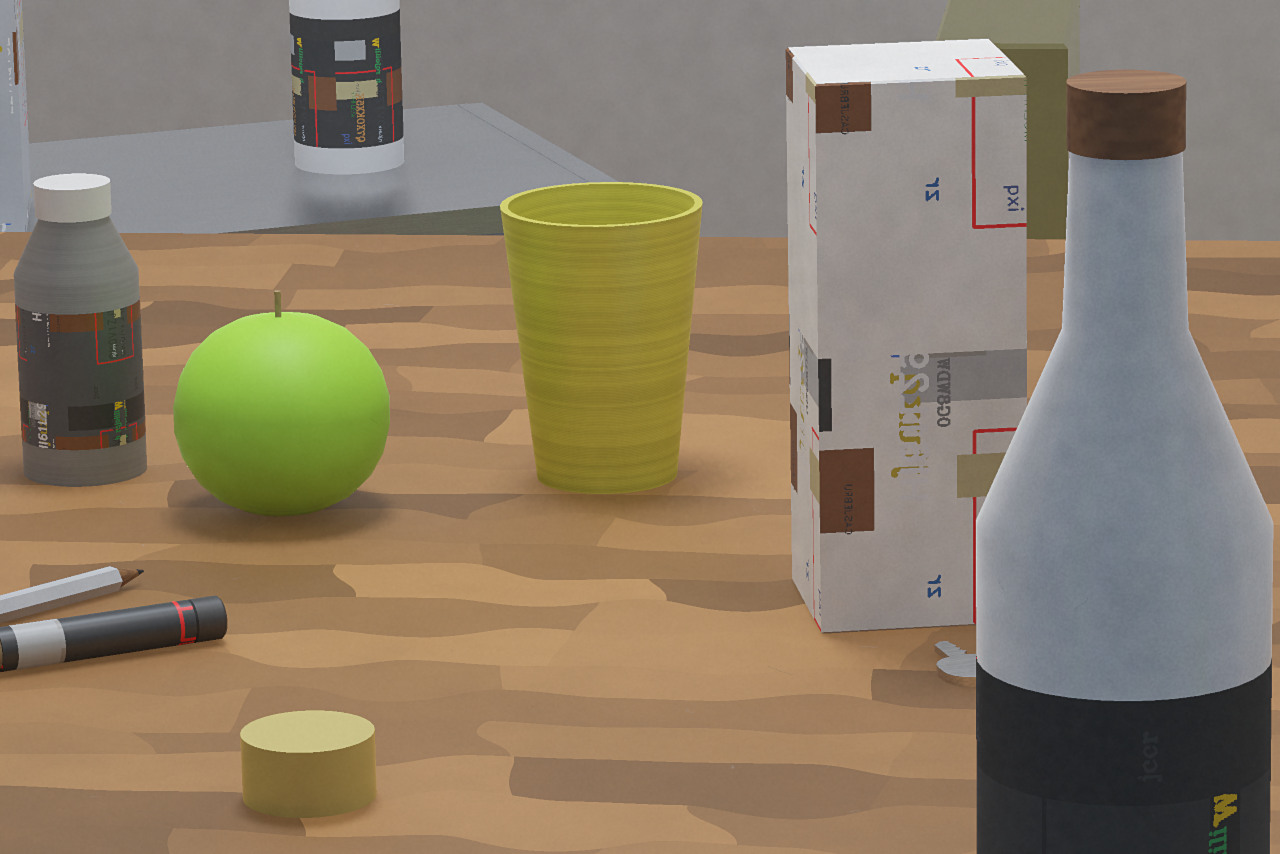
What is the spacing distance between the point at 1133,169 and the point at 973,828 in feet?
1.373

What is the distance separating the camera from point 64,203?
2107mm

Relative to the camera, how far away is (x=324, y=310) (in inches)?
94.56

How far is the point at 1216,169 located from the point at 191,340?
2940 millimetres

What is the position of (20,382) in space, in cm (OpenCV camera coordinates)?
(-24.5, -1.8, 213.2)

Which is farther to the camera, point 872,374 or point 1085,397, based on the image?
point 872,374

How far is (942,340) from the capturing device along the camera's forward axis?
189.6 centimetres

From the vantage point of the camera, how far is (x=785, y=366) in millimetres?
2289

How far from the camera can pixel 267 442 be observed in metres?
2.039

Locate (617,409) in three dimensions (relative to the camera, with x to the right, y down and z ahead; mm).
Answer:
(-9, -7, 2090)

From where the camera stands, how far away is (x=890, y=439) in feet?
6.244

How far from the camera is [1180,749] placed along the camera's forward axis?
4.462 feet

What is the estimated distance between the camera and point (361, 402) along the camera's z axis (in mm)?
2053

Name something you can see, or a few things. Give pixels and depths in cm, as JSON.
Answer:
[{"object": "bottle", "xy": [1124, 539], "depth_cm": 134.7}, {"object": "box", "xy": [901, 321], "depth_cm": 189.3}]

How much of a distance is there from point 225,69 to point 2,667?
3.776m

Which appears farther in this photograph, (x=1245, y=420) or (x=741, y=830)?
(x=1245, y=420)

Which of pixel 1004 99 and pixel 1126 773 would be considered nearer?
pixel 1126 773

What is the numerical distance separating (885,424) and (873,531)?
1.55 inches
